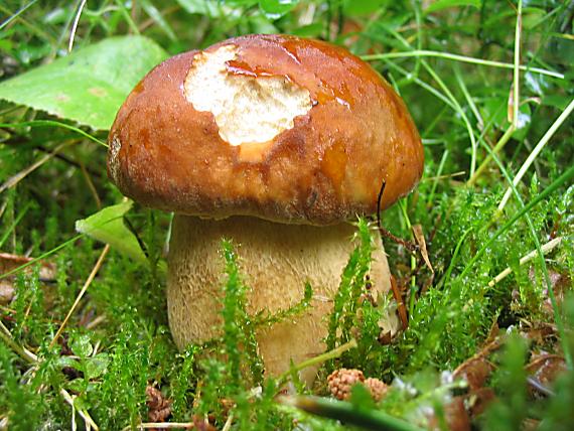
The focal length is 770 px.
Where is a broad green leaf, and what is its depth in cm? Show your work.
Location: (113, 230)
Opposite edges: (90, 216), (146, 258)
Size in the image = √((146 - 90)² + (258 - 216)²) = 70 px
Real size ≈ 2.3 cm
Distance from the camera = focal length × real size / size in the image = 770 × 2.3 / 70 = 25.3 cm
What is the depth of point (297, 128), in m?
0.196
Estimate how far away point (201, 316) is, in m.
0.224
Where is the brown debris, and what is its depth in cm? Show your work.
Location: (351, 379)
Opposite edges: (327, 380), (388, 389)
Size in the image = √((388 - 327)² + (389 - 380)²) = 62 px
Real size ≈ 1.5 cm
Distance from the camera = focal length × real size / size in the image = 770 × 1.5 / 62 = 18.6 cm
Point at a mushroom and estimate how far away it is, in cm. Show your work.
Location: (265, 176)
Opposite edges: (268, 373), (271, 37)
Size in the image = √((271 - 268)² + (373 - 37)²) = 336 px
Real size ≈ 8.9 cm
Distance from the camera = focal length × real size / size in the image = 770 × 8.9 / 336 = 20.4 cm
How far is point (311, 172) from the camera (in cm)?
19.6
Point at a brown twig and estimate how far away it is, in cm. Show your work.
Location: (82, 293)
Opposite edges: (50, 347), (108, 245)
Size in the image = √((108 - 50)² + (347 - 245)²) = 117 px
Real size ≈ 3.9 cm
Distance from the camera = focal length × real size / size in the image = 770 × 3.9 / 117 = 25.7 cm
